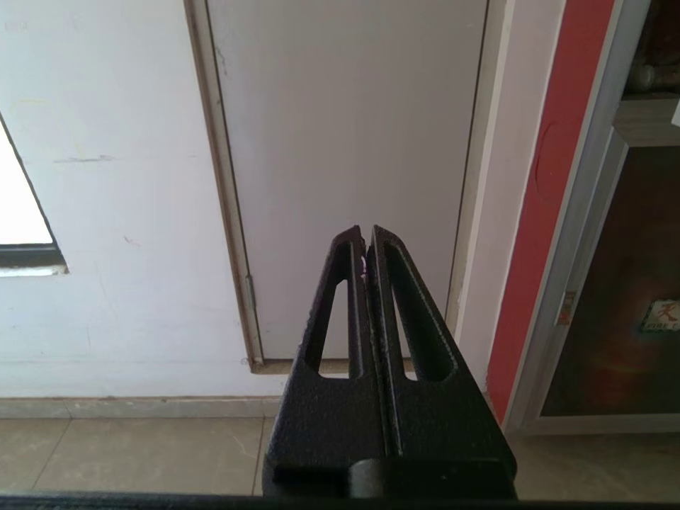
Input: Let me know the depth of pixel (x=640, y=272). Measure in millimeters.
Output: about 894 millimeters
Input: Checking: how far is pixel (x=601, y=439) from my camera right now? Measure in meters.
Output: about 1.275 meters
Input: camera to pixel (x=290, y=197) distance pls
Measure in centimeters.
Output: about 106.4 centimeters
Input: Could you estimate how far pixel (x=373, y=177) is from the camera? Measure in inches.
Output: about 40.7 inches
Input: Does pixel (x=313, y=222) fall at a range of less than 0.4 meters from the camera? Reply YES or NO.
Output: NO
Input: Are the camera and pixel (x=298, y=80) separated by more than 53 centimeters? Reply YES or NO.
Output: YES
